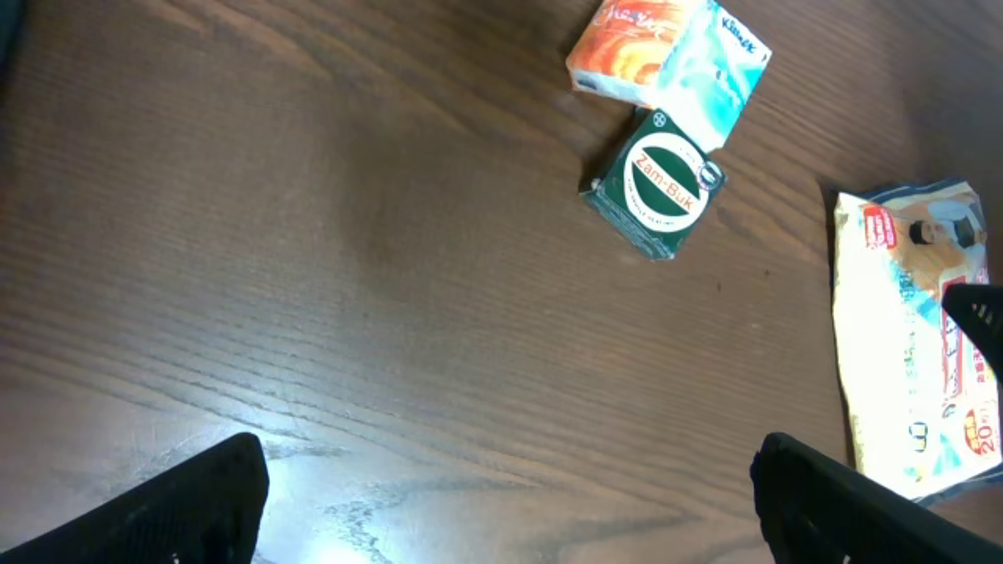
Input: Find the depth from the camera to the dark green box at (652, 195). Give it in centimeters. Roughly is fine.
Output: I'd say 28 cm.
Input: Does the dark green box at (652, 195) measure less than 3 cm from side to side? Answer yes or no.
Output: no
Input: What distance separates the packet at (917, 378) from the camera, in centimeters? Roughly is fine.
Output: Maybe 35 cm.
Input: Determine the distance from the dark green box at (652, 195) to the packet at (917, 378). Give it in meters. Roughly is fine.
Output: 0.25 m or so.
